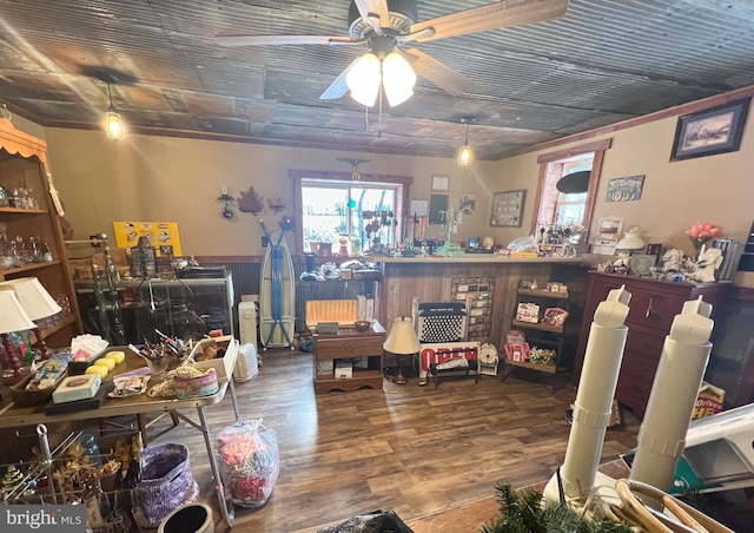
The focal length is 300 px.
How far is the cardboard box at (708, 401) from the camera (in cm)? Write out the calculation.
Edge pixels: (706, 382), (693, 420)
Real size ~ 28.5 cm
Apparent size = sqrt((706 - 693)**2 + (420 - 382)**2) = 40 px
Depth = focal length * real size / apparent size = 300 * 28.5 / 40 = 213.8 cm
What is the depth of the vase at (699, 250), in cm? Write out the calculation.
Edge pixels: (696, 237), (696, 261)
Real size ~ 17.1 cm
Apparent size = 261 - 237 = 24 px
Depth = focal length * real size / apparent size = 300 * 17.1 / 24 = 213.8 cm
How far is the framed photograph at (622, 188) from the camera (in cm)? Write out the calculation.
Edge pixels: (606, 190), (643, 187)
Real size ~ 34.9 cm
Apparent size = sqrt((643 - 606)**2 + (190 - 187)**2) = 37 px
Depth = focal length * real size / apparent size = 300 * 34.9 / 37 = 283.0 cm
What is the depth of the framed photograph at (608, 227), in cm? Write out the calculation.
Edge pixels: (598, 226), (622, 226)
Real size ~ 23.8 cm
Apparent size = 622 - 598 = 24 px
Depth = focal length * real size / apparent size = 300 * 23.8 / 24 = 297.5 cm
